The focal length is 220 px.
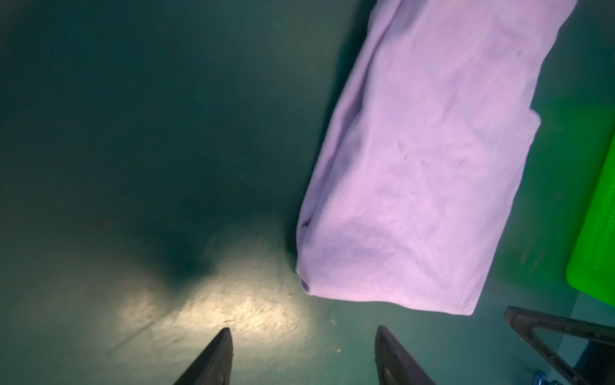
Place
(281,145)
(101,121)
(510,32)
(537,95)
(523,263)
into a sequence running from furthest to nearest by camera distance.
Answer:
(523,263) → (537,95) → (510,32) → (281,145) → (101,121)

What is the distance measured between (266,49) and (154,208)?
9.5cm

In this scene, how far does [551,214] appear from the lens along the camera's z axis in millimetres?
315

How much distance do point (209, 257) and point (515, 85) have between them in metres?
0.274

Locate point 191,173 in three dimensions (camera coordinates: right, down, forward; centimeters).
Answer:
(-5.8, -1.1, 10.9)

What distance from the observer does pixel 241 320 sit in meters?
0.133

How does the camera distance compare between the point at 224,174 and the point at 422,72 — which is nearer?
the point at 224,174

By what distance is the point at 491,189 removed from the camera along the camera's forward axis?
0.207 meters

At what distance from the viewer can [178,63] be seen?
0.100 metres

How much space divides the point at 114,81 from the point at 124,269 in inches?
3.13

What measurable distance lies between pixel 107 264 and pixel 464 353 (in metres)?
0.366

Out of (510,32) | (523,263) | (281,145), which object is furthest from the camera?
(523,263)

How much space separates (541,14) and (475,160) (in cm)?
12.5

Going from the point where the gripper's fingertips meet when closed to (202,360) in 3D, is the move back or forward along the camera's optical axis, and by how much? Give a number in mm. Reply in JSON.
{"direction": "back", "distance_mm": 23}

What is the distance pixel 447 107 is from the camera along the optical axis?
15.8 cm

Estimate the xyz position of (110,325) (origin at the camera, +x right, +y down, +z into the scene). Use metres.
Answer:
(-0.095, 0.059, 0.105)

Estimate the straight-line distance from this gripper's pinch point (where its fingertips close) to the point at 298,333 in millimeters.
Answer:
71

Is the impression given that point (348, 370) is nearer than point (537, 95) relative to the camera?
Yes

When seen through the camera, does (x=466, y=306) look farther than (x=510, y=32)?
Yes

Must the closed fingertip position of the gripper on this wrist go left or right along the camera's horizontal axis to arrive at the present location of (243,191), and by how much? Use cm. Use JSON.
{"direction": "left", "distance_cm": 3.4}

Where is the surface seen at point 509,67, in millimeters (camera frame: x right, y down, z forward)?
(169, -101, 179)

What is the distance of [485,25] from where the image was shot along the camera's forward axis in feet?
0.508

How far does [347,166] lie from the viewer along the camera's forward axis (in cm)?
13.0

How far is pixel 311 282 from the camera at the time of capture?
13.2cm

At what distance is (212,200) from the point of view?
4.53 inches

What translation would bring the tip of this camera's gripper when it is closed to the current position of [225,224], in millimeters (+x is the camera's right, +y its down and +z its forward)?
(-44, -37, 26)

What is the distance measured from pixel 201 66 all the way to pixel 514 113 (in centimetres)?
25.7
